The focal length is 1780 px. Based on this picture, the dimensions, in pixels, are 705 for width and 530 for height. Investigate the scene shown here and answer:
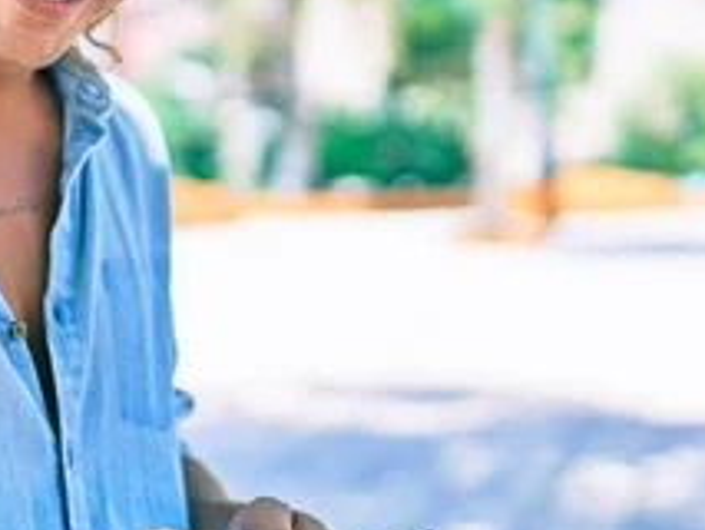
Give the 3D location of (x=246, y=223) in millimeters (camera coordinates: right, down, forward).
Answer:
(-1615, -633, 27110)

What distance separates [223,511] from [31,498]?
0.44 m

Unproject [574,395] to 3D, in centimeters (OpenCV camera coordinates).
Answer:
(129, 76, 1045)

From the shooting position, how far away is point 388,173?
3196 centimetres

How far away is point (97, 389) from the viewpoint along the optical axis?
1538 mm

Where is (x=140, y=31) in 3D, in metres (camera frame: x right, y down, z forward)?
(-4.38, -4.82, 36.63)

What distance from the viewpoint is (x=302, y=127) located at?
2884 centimetres

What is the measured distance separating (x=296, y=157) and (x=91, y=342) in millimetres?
27391

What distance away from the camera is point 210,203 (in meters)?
26.2

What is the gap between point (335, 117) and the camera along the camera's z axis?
31.8 m

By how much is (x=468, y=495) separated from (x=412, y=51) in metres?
25.2

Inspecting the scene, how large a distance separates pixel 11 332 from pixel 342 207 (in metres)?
28.1

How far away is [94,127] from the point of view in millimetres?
1645

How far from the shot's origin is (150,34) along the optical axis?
122ft

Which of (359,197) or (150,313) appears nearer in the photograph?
(150,313)

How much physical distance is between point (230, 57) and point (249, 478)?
66.5 feet

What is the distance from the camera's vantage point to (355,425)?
9497mm

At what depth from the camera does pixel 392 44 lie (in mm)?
32152

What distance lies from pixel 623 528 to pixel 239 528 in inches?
221
